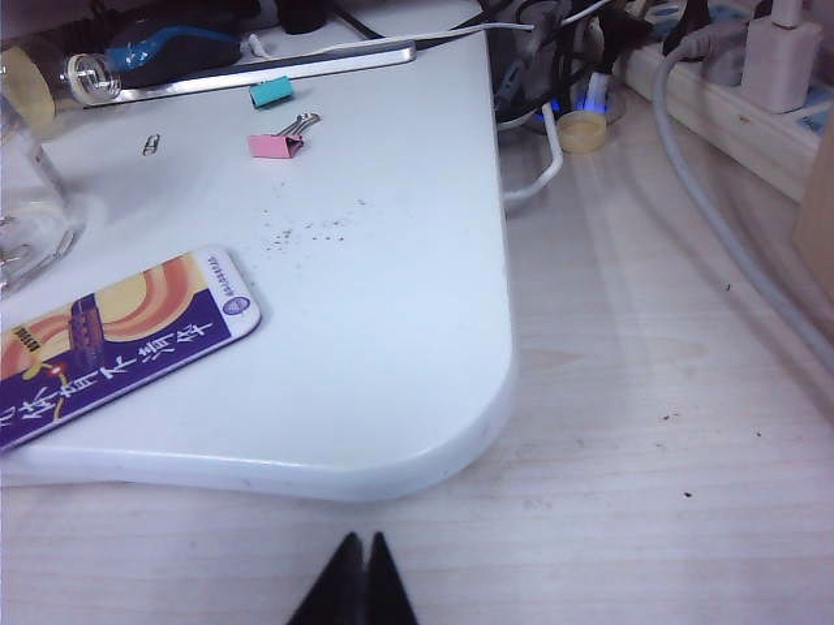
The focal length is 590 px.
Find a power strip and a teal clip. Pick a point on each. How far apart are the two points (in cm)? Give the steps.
Power strip: pixel (730, 93), depth ≈ 34.2 cm
Teal clip: pixel (270, 90), depth ≈ 37.4 cm
Offset across the image ≈ 27.3 cm
Depth offset = 37.4 − 34.2 = 3.2 cm
Straight-line distance = √(offset across the image² + depth offset²) = √(27.3² + 3.2²) = 27.5 cm
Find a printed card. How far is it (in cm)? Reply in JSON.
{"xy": [111, 339], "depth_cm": 22.6}
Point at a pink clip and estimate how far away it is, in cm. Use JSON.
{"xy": [275, 142], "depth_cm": 32.1}
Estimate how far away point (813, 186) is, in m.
0.264
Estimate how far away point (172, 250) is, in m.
0.274
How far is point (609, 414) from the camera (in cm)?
23.8
